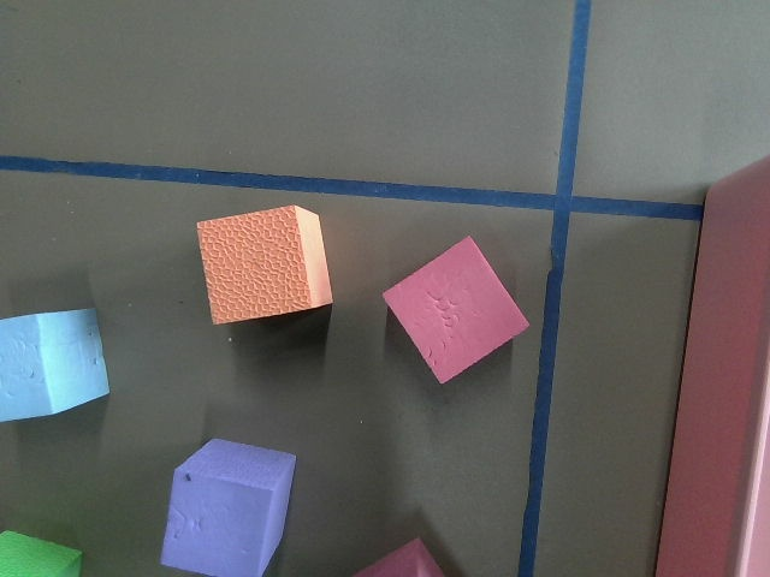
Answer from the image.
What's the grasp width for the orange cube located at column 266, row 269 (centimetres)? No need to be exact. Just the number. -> 8
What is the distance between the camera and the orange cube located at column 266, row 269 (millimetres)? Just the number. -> 318
